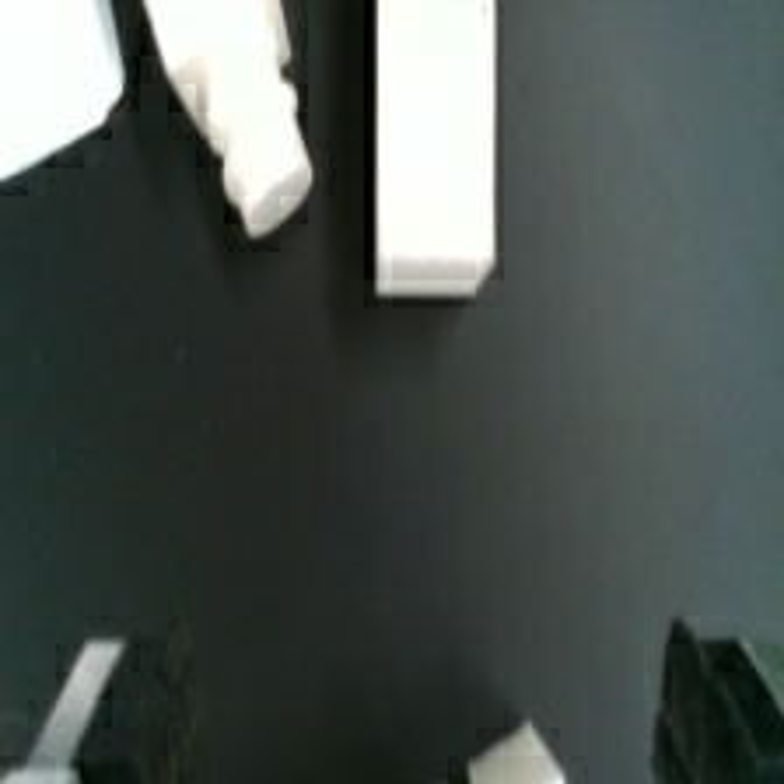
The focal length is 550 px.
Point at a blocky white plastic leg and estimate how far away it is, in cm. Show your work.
Pixel: (435, 57)
Endpoints: (379, 148), (495, 148)
Size in the image = 495 - 379 = 116 px
True size: about 3.0 cm
Distance from the camera = focal length * true size / size in the image = 550 * 3.0 / 116 = 14.2 cm
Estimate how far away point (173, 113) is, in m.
0.171
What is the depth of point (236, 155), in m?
0.149
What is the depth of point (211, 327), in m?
0.169
